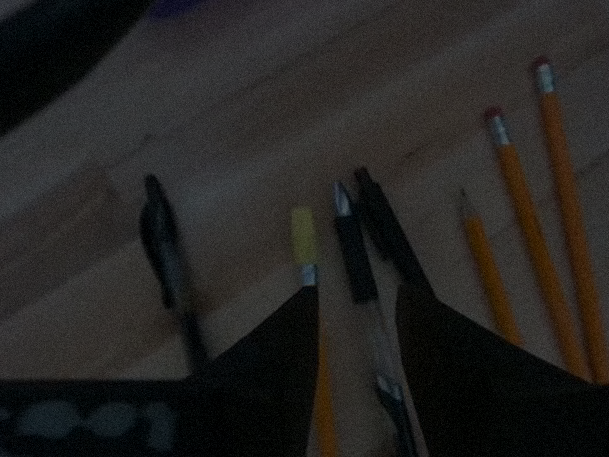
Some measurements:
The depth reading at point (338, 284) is 180 mm.
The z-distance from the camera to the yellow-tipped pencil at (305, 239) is 175 mm.
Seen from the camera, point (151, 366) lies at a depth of 169 mm.
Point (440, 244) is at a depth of 187 mm.
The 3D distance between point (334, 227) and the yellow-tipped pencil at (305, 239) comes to 16 mm.
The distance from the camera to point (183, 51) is 186 mm.
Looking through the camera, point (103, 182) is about 176 mm away.
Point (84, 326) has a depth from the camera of 168 mm.
